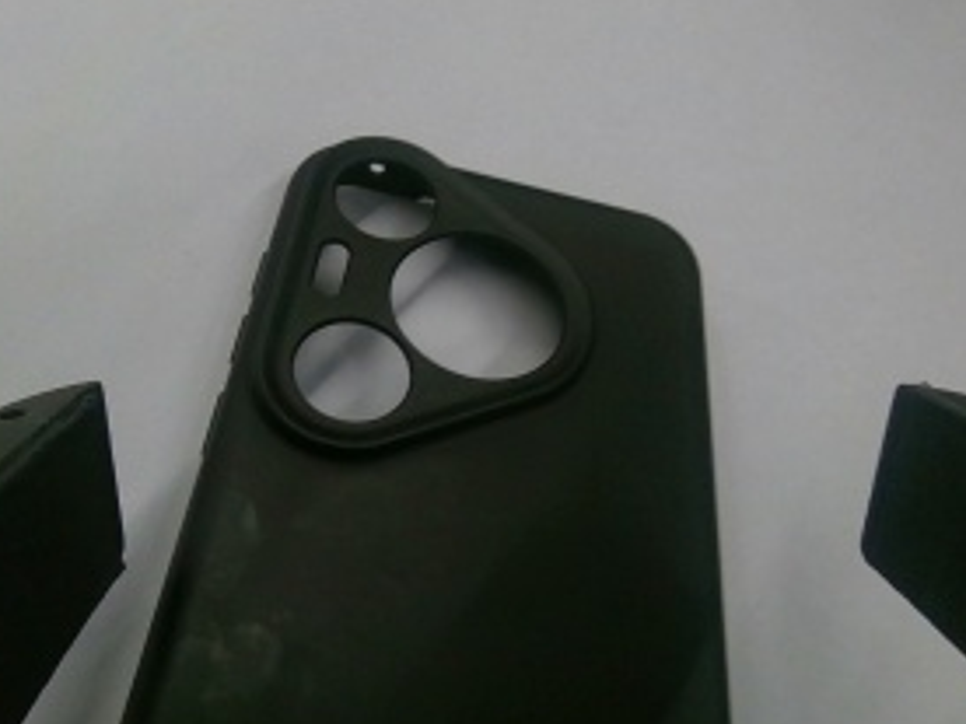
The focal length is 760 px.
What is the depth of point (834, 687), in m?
0.117
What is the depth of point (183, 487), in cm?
11.5
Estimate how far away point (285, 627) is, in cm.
9.7
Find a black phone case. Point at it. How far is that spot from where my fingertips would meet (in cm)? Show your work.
Where the fingertips would meet: pixel (477, 412), depth ≈ 11.2 cm
Black phone case: pixel (439, 638), depth ≈ 9.9 cm
Forward = object depth - fingertip depth = 9.9 - 11.2 = -1.3 cm
Right of the fingertips ≈ -0.6 cm
Down from the fingertips ≈ 2.9 cm
Total distance = sqrt(forward^2 + right^2 + down^2) = sqrt((-1.3)^2 + (-0.6)^2 + 2.9^2) = 3.2 cm
